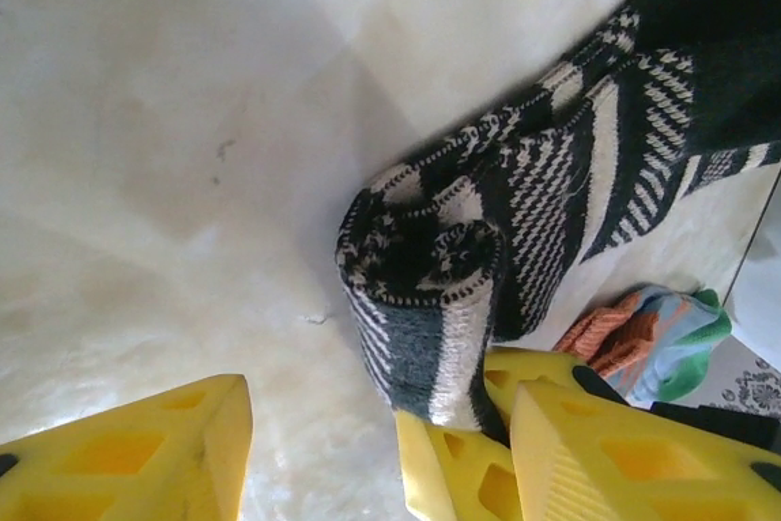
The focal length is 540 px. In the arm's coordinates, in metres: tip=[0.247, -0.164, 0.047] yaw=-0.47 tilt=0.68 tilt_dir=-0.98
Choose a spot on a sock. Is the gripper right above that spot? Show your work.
Sock: at (460, 242)
Going straight down, the gripper lands at: (288, 277)
Gap right in the image ≈ 0.029 m
Gap up in the image ≈ 0.011 m
Image right, in the arm's axes = (cos(yaw), sin(yaw)) = (cos(-0.47), sin(-0.47)) = (0.892, -0.453)
Image up, in the arm's axes = (-sin(yaw), cos(yaw)) = (0.453, 0.892)
Move = gap right × image right + gap up × image up = 0.029 × (0.892, -0.453) + 0.011 × (0.453, 0.892) = (0.031, -0.003) m
Goal = tip + move = (0.247, -0.164) + (0.031, -0.003) = (0.278, -0.167) m
Distance to move = √(0.031² + (-0.003)²) = 0.031 m
Lined up (within 0.02 m)? 0.031 ≥ 0.02, so no
